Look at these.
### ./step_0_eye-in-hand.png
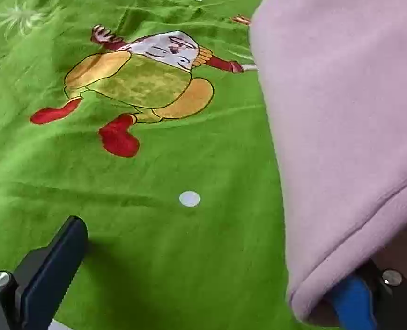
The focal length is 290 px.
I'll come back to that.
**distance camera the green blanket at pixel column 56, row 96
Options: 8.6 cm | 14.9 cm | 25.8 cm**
14.9 cm

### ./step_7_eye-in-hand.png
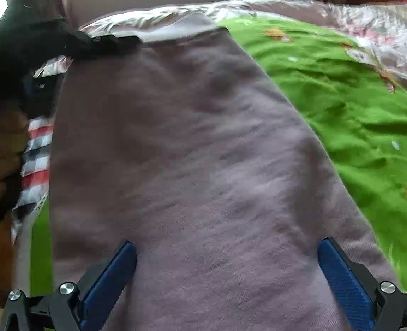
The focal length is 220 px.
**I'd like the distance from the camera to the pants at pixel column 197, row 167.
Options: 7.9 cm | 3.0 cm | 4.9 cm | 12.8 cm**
12.8 cm

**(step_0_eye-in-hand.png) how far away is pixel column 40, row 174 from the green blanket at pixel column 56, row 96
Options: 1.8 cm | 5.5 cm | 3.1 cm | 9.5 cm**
5.5 cm

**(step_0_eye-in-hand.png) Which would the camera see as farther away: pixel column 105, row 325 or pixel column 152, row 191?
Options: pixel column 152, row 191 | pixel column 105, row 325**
pixel column 152, row 191

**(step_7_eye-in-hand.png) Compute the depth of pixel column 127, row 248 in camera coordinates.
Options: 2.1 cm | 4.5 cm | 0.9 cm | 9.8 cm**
9.8 cm

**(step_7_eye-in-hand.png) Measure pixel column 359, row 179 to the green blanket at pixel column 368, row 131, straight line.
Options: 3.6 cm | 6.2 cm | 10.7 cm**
6.2 cm

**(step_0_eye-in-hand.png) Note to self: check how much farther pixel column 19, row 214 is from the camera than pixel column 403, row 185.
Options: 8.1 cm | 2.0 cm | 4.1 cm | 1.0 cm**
4.1 cm

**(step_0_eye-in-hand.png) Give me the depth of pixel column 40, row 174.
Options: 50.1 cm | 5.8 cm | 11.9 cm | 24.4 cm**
11.9 cm

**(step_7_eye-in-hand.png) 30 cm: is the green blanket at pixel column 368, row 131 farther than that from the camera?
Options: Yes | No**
No

